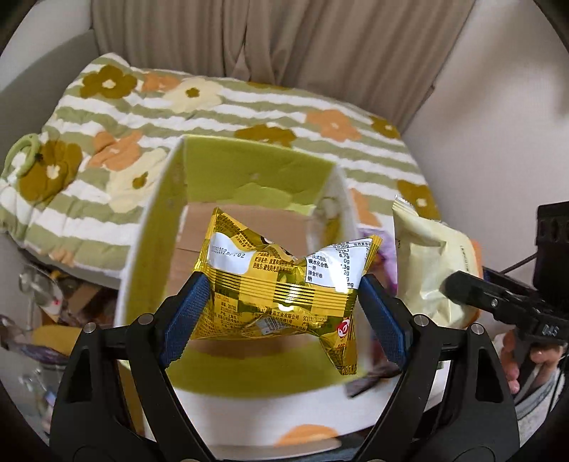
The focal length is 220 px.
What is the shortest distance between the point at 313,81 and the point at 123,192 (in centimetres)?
111.8

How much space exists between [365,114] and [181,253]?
1.291 metres

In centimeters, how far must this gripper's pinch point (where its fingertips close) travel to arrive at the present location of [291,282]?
3.3

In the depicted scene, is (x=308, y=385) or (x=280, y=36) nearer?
(x=308, y=385)

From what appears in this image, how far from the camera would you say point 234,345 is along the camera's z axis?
27.5cm

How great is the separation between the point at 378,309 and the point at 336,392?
32.8 centimetres

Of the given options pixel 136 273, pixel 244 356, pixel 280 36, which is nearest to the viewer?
pixel 136 273

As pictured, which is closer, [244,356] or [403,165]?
[244,356]

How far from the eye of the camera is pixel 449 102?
85.8cm

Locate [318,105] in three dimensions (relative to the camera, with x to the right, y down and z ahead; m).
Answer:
(0.182, -0.575, 1.034)

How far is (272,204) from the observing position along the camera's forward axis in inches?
16.33

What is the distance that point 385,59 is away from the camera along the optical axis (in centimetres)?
92.7

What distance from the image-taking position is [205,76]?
929 millimetres

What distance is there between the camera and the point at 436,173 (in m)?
0.992

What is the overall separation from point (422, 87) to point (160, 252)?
155.7cm

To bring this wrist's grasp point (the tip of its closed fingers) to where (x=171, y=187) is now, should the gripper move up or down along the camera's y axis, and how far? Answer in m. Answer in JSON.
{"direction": "up", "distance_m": 0.075}

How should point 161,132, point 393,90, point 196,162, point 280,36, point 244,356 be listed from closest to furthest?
point 244,356 < point 196,162 < point 161,132 < point 280,36 < point 393,90

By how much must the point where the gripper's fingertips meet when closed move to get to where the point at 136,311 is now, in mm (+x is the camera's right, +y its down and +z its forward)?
(-161, 70, 52)

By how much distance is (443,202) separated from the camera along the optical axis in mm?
934

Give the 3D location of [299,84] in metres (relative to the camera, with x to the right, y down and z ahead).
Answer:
(0.092, -0.767, 1.112)

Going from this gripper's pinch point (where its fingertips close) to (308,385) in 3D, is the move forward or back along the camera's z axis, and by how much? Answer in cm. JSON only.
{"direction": "forward", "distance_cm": 6.3}

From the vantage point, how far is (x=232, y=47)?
0.856 meters

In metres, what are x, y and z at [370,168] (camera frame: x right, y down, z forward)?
(0.388, -0.208, 0.903)

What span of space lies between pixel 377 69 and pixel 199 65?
1.035 metres

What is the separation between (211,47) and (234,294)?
4.128ft

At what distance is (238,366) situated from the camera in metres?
0.249

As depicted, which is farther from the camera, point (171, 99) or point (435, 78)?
point (435, 78)
